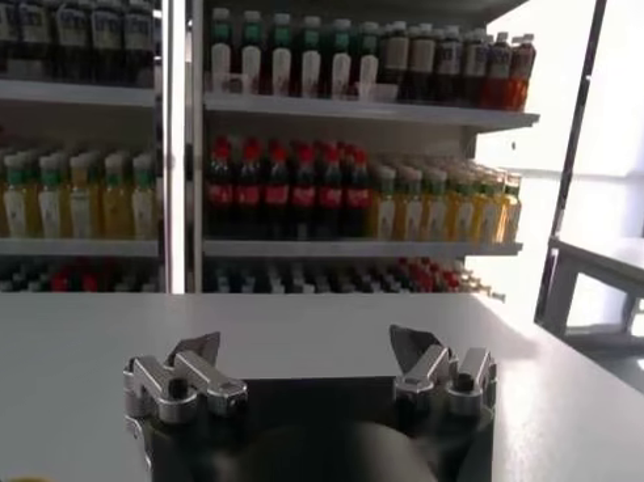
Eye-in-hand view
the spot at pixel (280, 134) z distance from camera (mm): 1406
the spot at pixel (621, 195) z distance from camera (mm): 2038
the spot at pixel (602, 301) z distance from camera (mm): 2252
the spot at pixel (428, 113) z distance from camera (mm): 1122
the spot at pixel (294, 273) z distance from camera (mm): 1290
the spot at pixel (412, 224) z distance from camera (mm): 1190
